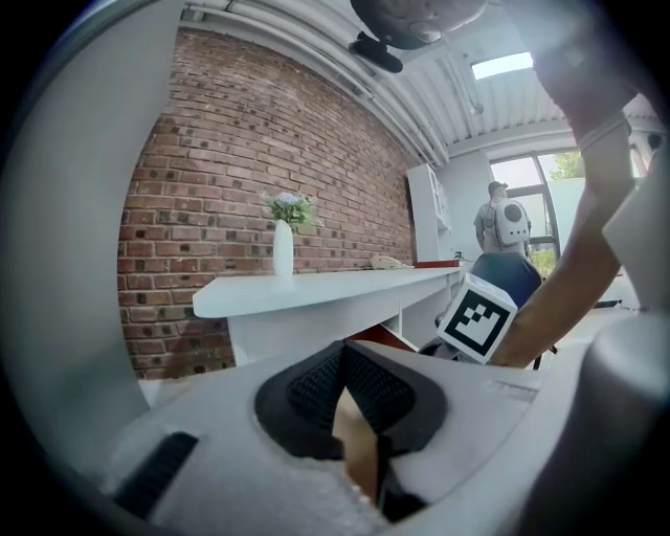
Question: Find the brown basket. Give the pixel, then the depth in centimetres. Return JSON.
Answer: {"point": null, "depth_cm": null}

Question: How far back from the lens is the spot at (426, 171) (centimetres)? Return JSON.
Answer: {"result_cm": 147.4}

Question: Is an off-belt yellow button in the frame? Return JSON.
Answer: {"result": false}

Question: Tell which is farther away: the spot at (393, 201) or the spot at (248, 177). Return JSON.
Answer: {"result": "spot at (393, 201)"}

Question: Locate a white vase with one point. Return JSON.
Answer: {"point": [282, 247]}

